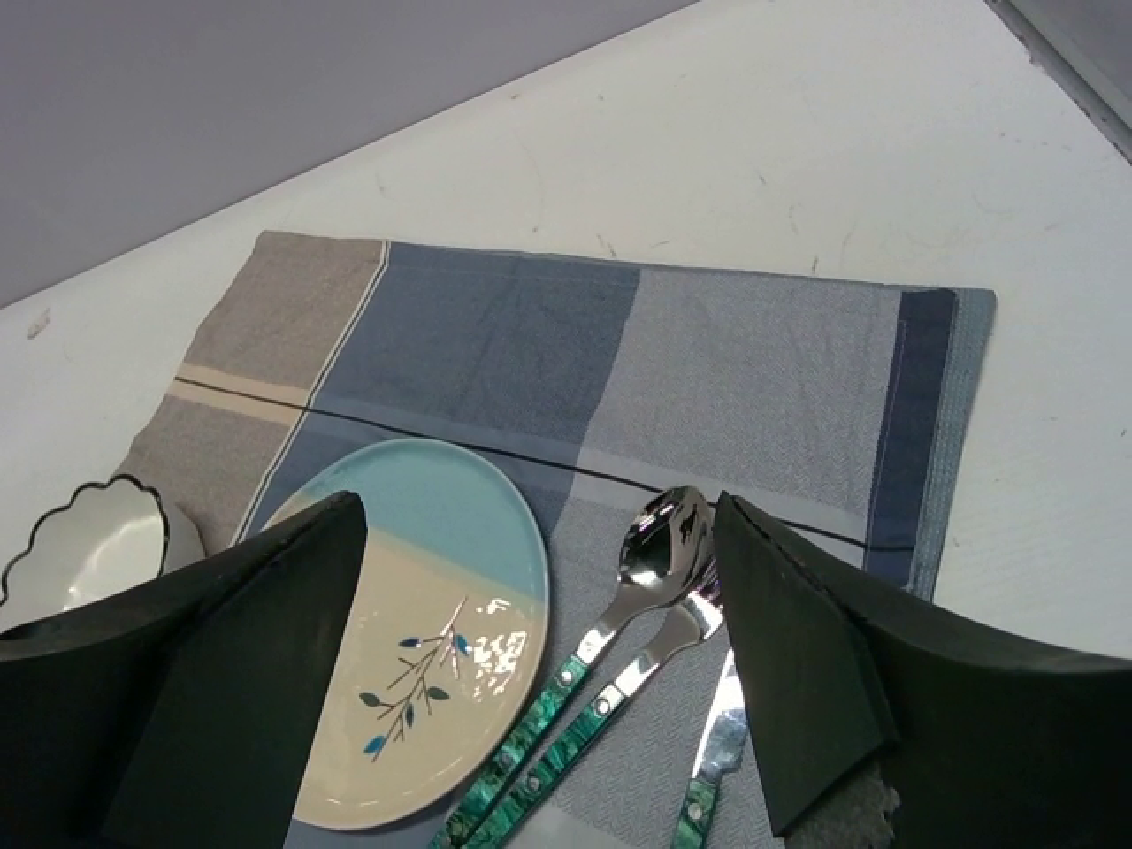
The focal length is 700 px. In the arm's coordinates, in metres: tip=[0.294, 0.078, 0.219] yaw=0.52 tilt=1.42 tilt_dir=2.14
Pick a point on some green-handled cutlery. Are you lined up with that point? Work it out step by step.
Green-handled cutlery: pixel (694, 619)
Where the gripper would land if lowered straight down: (709, 681)
Gap right in the image: about -0.005 m
Gap up in the image: about 0.028 m
Image right, in the arm's axes = (cos(yaw), sin(yaw)) = (cos(0.52), sin(0.52)) = (0.868, 0.497)
Image up, in the arm's axes = (-sin(yaw), cos(yaw)) = (-0.497, 0.868)
Move = gap right * image right + gap up * image up = -0.005 * (0.868, 0.497) + 0.028 * (-0.497, 0.868) = (-0.018, 0.022) m
New position = tip + move = (0.294, 0.078) + (-0.018, 0.022) = (0.276, 0.100) m
Distance to move = sqrt((-0.018)^2 + 0.022^2) = 0.028 m
Lined up (within 0.02 m)? 0.028 >= 0.02, so no
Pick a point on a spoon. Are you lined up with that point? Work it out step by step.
Spoon: pixel (665, 549)
Where the gripper would land if lowered straight down: (709, 681)
Gap right in the image: about -0.012 m
Gap up in the image: about 0.058 m
Image right, in the arm's axes = (cos(yaw), sin(yaw)) = (cos(0.52), sin(0.52)) = (0.868, 0.497)
Image up, in the arm's axes = (-sin(yaw), cos(yaw)) = (-0.497, 0.868)
Move = gap right * image right + gap up * image up = -0.012 * (0.868, 0.497) + 0.058 * (-0.497, 0.868) = (-0.039, 0.044) m
New position = tip + move = (0.294, 0.078) + (-0.039, 0.044) = (0.255, 0.122) m
Distance to move = sqrt((-0.039)^2 + 0.044^2) = 0.059 m
Lined up (within 0.02 m)? 0.059 >= 0.02, so no
